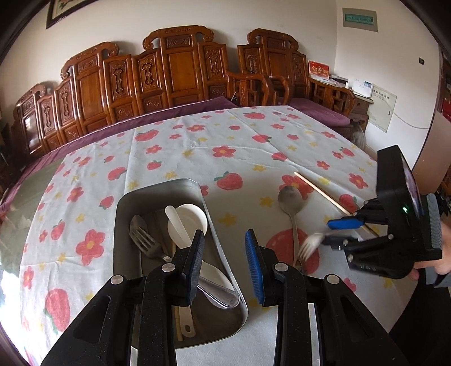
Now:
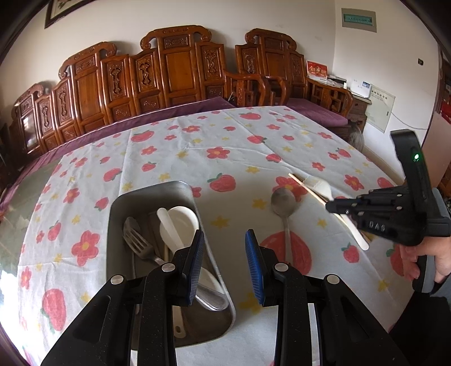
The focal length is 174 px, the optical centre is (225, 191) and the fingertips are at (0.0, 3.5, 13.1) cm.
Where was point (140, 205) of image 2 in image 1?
[147, 203]
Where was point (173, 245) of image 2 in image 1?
[182, 243]
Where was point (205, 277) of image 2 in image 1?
[214, 275]
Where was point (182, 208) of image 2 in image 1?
[190, 205]
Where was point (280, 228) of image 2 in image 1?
[288, 226]
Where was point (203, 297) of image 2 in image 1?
[214, 295]
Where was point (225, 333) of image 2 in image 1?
[236, 331]
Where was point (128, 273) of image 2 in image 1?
[133, 272]
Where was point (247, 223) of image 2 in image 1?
[254, 221]
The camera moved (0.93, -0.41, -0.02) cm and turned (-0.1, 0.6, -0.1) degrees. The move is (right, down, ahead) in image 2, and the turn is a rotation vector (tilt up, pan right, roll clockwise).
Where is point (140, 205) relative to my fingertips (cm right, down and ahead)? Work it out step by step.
In image 1: (147, 203)
Lens distortion: small
Without the rotation = (147, 203) rotated by (0.1, -0.6, 0.1) degrees = (145, 203)
Shift in x = 145 − 140 = 5 px, too small to triangulate
Estimated depth ≈ 24.5 cm
Right of the camera ≈ -13.0 cm
Down from the camera ≈ 2.2 cm
From the fingertips = (right, down, depth) − fingertips = (-13.0, 2.2, 24.5) − (0.0, 3.5, 13.1) = (-13.0, -1.3, 11.4) cm
Would closing now pinch that exact spot? no
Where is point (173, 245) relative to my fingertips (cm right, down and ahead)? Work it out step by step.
In image 1: (182, 243)
Lens distortion: small
Without the rotation = (182, 243) rotated by (0.1, -0.6, 0.1) degrees = (180, 243)
Shift in x = 180 − 173 = 7 px, too small to triangulate
Estimated depth ≈ 21.1 cm
Right of the camera ≈ -6.7 cm
Down from the camera ≈ 7.0 cm
From the fingertips = (right, down, depth) − fingertips = (-6.7, 7.0, 21.1) − (0.0, 3.5, 13.1) = (-6.7, 3.5, 8.0) cm
Would closing now pinch that exact spot? no
